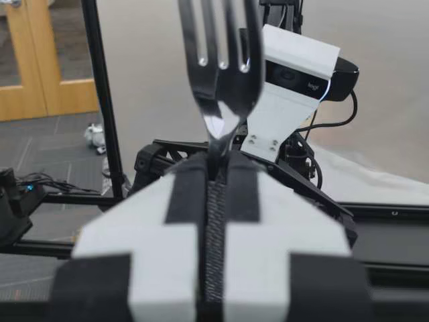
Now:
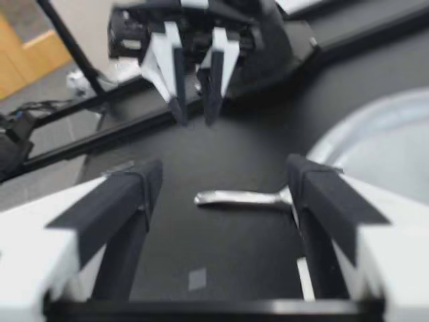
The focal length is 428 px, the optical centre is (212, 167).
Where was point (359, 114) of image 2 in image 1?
out of view
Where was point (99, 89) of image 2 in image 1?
[119, 194]
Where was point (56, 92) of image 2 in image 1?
[71, 136]
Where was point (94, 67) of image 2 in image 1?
[122, 172]
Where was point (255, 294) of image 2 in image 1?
out of view
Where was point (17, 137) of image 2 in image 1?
[19, 209]
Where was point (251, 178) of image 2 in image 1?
out of view
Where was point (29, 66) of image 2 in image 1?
[57, 100]
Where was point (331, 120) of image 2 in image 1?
out of view
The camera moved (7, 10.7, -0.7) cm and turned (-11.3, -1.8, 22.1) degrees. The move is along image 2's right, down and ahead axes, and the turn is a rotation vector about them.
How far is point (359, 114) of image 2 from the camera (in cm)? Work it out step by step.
Same point in image 1: out of view, so can't triangulate
Estimated depth ≈ 50.3 cm
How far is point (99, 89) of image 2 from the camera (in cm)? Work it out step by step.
Same point in image 1: (119, 194)
Lens distortion: small
Corrected for the turn = (119, 194) rotated by (11.3, 1.8, -22.1) degrees = (134, 142)
Disparity in y = 142 − 89 = 53 px
Pixels from centre = 142 − 167 = -25 px
Depth = (focal length × move down − pixels from centre × move ahead) ÷ disparity = (428 × 10.7 − (-25) × (-0.7)) ÷ 53 = (4579.6 − 17.5) ÷ 53 = 4562.1 ÷ 53 = 86.1 cm
